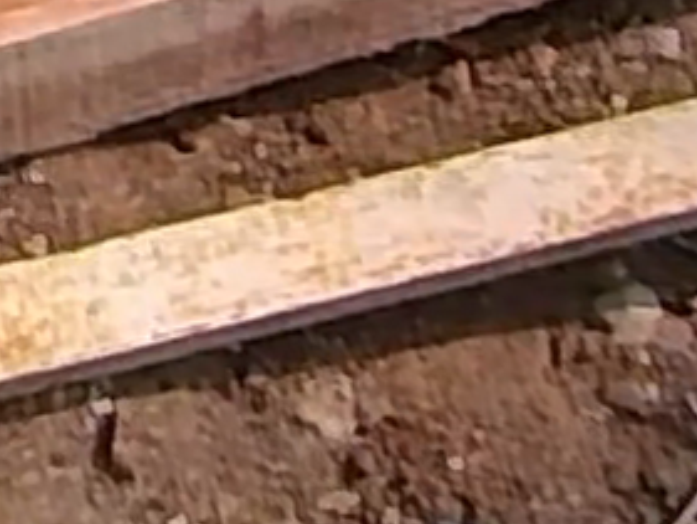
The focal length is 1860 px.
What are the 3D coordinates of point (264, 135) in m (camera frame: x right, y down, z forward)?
(-0.029, -0.043, 0.632)

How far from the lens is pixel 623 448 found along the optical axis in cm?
60.9

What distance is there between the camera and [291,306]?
54.6cm

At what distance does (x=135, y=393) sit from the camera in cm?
56.8

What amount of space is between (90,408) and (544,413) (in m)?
0.149

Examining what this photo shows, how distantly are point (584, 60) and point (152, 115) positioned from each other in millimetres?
163

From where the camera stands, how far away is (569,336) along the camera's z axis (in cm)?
62.5

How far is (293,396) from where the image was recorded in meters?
0.581

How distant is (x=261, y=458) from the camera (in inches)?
22.62

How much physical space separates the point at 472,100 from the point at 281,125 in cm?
6.9

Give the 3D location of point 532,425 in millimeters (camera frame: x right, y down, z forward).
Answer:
(58, 52, 606)

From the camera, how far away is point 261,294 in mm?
547

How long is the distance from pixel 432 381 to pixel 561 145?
8.4 cm

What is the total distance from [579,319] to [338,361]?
87 millimetres

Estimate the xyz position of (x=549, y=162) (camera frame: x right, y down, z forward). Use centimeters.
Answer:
(6.0, -3.0, 58.2)

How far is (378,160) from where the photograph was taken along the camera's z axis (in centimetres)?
63.7

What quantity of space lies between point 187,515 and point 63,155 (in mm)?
128

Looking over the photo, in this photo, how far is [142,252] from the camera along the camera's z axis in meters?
0.551
